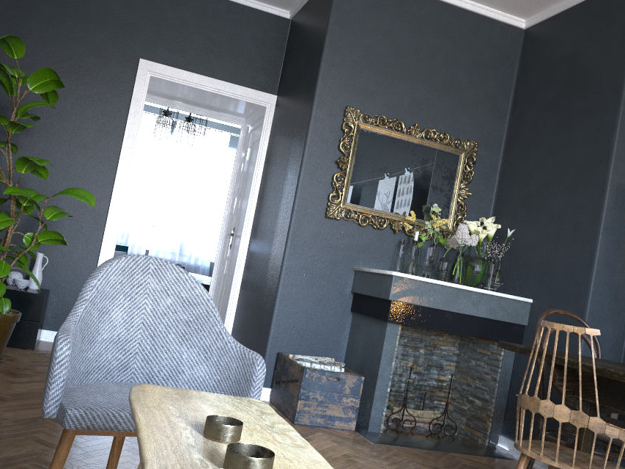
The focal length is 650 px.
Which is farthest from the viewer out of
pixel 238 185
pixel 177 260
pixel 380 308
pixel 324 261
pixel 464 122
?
pixel 177 260

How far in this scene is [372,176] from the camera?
4.48m

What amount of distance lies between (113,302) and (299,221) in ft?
7.87

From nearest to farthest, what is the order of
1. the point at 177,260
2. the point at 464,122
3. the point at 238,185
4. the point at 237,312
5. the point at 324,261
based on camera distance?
1. the point at 324,261
2. the point at 464,122
3. the point at 237,312
4. the point at 238,185
5. the point at 177,260

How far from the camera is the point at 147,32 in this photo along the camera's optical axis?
513 cm

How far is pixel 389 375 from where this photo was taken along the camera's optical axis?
12.9ft

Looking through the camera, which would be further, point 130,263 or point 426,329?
point 426,329

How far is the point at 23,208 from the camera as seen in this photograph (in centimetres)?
380

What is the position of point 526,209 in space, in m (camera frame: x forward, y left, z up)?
(4.43, -1.44, 0.17)

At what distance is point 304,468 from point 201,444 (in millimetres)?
169

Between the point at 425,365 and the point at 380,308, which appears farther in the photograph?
the point at 425,365

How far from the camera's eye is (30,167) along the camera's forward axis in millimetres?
3860

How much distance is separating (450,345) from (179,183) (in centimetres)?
604

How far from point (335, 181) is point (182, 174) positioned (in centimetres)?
572

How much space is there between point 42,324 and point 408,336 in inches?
106

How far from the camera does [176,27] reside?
520 centimetres

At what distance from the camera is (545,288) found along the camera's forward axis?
4089 mm

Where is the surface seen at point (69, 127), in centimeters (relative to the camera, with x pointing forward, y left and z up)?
(493, 186, 82)

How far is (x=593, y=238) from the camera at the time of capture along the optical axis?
12.4ft

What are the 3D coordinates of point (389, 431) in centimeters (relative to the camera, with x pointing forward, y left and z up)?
(398, -47, -121)

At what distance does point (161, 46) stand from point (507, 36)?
2655 millimetres

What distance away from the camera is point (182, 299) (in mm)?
2142
